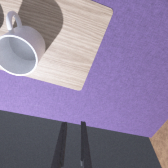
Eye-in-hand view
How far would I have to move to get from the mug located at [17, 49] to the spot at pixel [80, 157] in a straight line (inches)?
approximately 96.8 inches
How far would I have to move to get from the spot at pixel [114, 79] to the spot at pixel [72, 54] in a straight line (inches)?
approximately 5.6 inches
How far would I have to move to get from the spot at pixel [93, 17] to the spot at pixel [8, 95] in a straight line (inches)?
approximately 13.7 inches
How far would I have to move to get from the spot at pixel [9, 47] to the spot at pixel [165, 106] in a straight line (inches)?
approximately 19.9 inches
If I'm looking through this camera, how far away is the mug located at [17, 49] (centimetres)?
approximately 36.7 centimetres
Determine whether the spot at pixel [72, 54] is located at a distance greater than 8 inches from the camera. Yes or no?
yes
